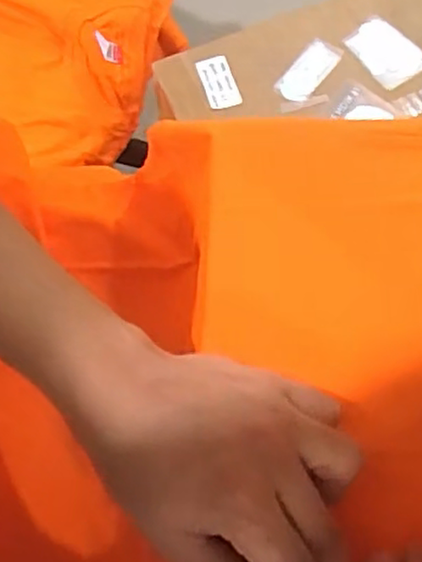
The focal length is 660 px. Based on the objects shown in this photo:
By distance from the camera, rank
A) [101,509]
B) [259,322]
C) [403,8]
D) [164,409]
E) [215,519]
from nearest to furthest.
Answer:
1. [215,519]
2. [164,409]
3. [259,322]
4. [101,509]
5. [403,8]

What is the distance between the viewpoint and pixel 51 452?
19.21 inches

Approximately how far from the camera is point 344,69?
0.681 metres

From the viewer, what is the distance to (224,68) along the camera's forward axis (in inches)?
27.11

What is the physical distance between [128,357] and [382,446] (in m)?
0.139

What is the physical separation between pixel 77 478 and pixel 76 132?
1.548ft

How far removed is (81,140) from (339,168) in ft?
1.661

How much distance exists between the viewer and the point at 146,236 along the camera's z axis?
50.7cm

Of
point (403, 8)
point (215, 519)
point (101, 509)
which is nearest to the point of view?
point (215, 519)

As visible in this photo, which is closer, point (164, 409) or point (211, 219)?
point (164, 409)

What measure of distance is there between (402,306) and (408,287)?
0.013 meters

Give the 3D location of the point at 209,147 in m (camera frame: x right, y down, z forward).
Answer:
(-0.001, -0.083, 0.407)

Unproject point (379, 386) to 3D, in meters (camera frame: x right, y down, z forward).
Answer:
(0.091, 0.055, 0.365)

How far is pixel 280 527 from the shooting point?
0.984 ft

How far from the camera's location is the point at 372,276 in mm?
384

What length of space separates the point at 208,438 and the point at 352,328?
0.112 metres

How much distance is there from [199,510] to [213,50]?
52.2 cm

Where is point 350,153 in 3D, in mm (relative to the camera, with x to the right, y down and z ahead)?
(85, -78, 395)

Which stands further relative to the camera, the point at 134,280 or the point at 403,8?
the point at 403,8

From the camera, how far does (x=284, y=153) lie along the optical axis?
39.5 cm

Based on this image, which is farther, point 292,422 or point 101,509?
point 101,509

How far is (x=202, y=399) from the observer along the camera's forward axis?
0.327 meters

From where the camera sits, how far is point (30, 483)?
0.488m
